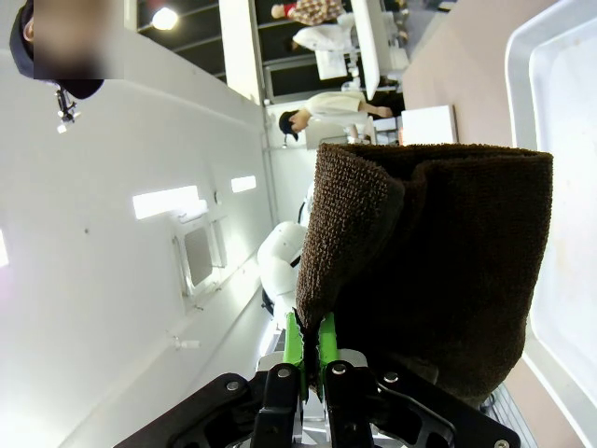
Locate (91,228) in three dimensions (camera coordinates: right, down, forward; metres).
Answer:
(-1.331, -0.022, 1.928)

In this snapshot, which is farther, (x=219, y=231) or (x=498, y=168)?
(x=219, y=231)

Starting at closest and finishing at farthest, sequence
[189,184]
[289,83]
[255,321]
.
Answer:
[189,184] < [255,321] < [289,83]

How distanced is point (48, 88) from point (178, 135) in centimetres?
157.3

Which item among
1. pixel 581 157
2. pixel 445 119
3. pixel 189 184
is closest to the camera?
pixel 581 157

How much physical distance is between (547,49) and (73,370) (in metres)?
2.27

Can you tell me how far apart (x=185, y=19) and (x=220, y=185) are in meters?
3.34

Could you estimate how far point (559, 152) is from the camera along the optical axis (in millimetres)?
260

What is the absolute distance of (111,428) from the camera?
171.4cm

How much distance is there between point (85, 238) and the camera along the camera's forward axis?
1.86 meters

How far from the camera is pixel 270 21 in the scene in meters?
5.05

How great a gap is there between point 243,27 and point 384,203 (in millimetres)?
5901

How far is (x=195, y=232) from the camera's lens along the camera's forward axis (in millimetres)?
3236

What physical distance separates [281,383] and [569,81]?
0.33m

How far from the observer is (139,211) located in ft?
8.02

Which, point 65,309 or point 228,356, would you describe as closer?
point 65,309

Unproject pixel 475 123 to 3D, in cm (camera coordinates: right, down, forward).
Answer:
(28.8, -17.5, 48.3)

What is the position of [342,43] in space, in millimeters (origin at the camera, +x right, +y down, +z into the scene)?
(591, -2468, 3978)

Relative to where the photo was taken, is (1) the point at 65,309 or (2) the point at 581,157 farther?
(1) the point at 65,309

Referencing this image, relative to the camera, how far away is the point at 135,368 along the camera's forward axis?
210.6cm

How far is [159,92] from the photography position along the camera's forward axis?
9.203ft

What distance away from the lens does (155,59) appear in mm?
2733

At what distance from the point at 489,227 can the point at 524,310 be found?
0.05 m
